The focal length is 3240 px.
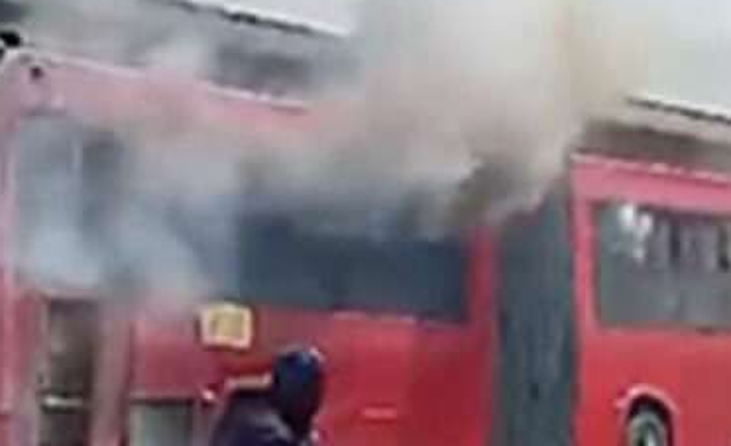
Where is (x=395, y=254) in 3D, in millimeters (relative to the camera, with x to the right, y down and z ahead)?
(251, 260, 26762)

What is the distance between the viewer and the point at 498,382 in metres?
28.8

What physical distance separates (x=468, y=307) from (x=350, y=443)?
211cm

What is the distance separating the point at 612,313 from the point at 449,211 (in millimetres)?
3900

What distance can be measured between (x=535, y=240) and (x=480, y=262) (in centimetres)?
109

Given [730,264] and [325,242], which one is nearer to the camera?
[325,242]

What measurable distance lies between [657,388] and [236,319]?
7.94 meters

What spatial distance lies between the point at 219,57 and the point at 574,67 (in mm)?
2716

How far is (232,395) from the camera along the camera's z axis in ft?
78.9

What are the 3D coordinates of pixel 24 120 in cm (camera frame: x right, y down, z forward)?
(-234, -70, 2219)

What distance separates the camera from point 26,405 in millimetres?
22403

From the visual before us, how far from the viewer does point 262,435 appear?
485 inches

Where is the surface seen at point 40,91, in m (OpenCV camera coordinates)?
(-2.23, -0.90, 22.18)

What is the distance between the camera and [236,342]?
24.5 m

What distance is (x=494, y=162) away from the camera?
27.1m

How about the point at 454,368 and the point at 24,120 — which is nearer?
the point at 24,120

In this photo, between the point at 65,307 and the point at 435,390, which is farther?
the point at 435,390

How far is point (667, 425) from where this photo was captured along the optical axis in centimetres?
3200

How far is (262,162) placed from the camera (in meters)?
24.5

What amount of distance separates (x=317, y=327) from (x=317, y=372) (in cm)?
1341

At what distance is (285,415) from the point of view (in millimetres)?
12504
